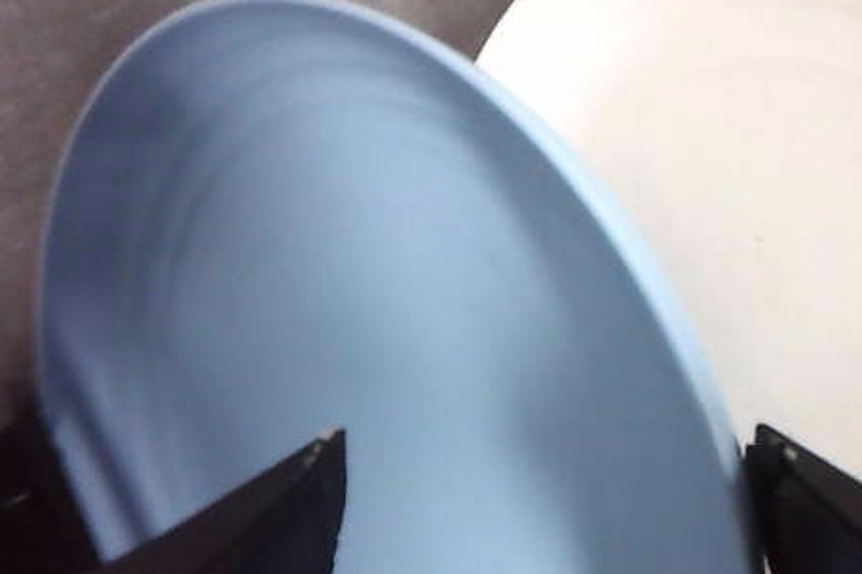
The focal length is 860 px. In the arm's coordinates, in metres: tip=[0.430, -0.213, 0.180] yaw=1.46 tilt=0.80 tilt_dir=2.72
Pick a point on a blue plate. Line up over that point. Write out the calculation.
Blue plate: pixel (405, 398)
Spot straight below the gripper: (471, 507)
Offset right in the image ≈ -0.015 m
Offset up in the image ≈ 0.024 m
Image right, in the arm's axes = (cos(yaw), sin(yaw)) = (cos(1.46), sin(1.46)) = (0.111, 0.994)
Image up, in the arm's axes = (-sin(yaw), cos(yaw)) = (-0.994, 0.111)
Move = offset right · image right + offset up · image up = -0.015 · (0.111, 0.994) + 0.024 · (-0.994, 0.111) = (-0.026, -0.012) m
Goal = tip + move = (0.430, -0.213) + (-0.026, -0.012) = (0.404, -0.225) m
Distance to move = √((-0.026)² + (-0.012)²) = 0.029 m
Lined up before moving (within 0.02 m)? 0.029 ≥ 0.02, so no
